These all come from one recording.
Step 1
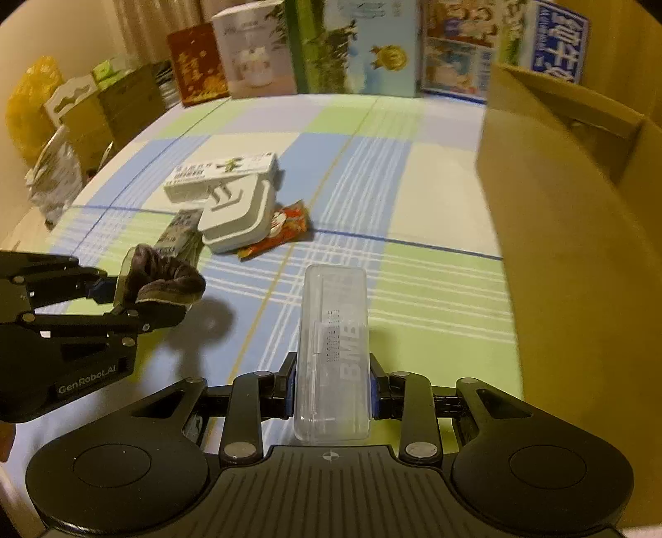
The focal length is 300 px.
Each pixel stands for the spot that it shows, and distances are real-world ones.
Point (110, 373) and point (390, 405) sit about 4.7 inches from each other.
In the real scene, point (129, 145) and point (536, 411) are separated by 25.3 inches, point to point.
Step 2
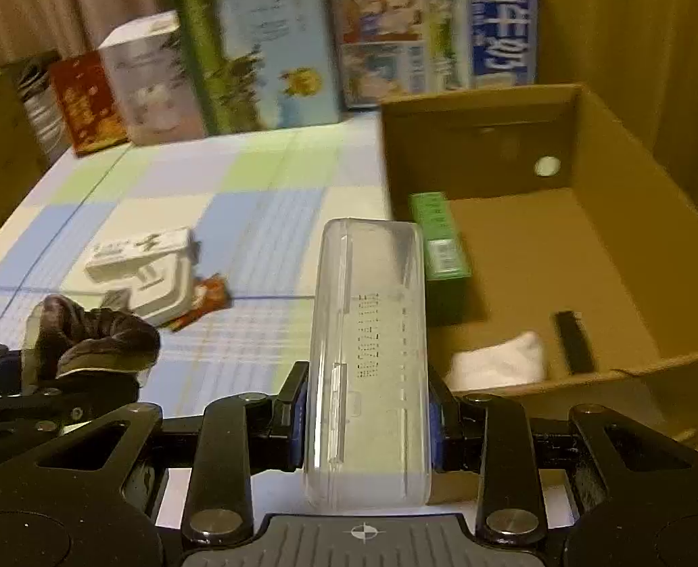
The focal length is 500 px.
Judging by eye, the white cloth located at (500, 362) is 13.2 inches from the camera.
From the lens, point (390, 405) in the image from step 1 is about 3.7 inches away.
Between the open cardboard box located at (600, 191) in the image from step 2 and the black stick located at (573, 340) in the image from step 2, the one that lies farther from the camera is the open cardboard box.
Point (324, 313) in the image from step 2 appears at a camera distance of 4.9 inches.
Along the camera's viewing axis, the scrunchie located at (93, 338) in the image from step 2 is 7.5 inches out.
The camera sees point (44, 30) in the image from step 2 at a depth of 56.6 inches.
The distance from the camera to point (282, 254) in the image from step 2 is 20.4 inches.
